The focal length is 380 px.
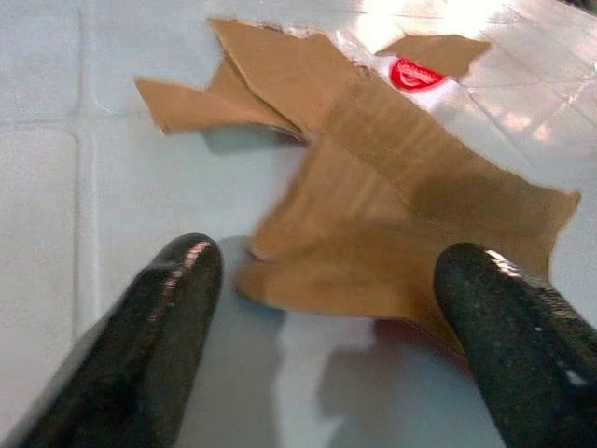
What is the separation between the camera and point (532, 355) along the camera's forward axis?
66mm

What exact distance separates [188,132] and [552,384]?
128 millimetres

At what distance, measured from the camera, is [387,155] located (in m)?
0.15

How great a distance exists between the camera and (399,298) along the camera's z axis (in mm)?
103

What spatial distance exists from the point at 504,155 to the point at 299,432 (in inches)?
6.53

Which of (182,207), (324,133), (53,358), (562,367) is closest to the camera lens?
(562,367)

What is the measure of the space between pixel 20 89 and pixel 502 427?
0.554ft

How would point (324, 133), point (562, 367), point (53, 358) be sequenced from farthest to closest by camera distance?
1. point (324, 133)
2. point (53, 358)
3. point (562, 367)

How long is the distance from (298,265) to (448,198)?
0.07 m

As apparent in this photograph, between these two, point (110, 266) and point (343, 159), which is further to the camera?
point (343, 159)

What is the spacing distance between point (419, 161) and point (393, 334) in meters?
0.07

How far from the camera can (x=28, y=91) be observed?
0.428 feet

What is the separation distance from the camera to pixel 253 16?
21.4 cm

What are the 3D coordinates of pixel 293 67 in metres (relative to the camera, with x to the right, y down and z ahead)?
(-0.003, -0.072, 0.177)

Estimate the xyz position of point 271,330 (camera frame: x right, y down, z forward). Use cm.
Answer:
(-0.7, 2.9, 10.0)

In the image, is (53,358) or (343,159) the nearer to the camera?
(53,358)

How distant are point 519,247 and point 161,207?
0.12 m

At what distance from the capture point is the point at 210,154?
0.445ft

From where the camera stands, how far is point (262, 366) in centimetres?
9.4

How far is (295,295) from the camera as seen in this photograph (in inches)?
4.00

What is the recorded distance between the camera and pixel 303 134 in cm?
14.8

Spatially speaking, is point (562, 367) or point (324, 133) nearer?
point (562, 367)

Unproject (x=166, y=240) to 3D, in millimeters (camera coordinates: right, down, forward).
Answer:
(-39, 5, 111)
